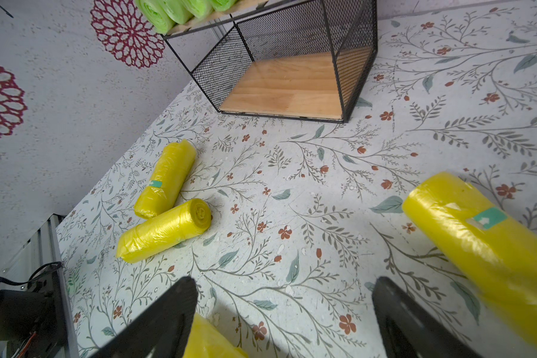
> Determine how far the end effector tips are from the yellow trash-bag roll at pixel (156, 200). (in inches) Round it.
Estimated at 12 inches.
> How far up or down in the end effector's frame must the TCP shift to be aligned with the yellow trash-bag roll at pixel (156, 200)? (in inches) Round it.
You'd move 4 inches down.
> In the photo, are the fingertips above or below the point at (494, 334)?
The fingertips appear above the point at (494, 334) in the photo.
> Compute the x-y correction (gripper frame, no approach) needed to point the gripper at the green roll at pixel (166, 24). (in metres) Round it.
It's 0.18 metres left and 0.14 metres up.
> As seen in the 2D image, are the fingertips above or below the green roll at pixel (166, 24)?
The fingertips appear below the green roll at pixel (166, 24) in the 2D image.
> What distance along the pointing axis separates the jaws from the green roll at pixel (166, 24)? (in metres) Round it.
0.31 metres more.
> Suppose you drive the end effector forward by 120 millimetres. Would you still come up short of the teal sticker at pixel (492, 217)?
No
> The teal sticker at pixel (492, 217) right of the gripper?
Yes
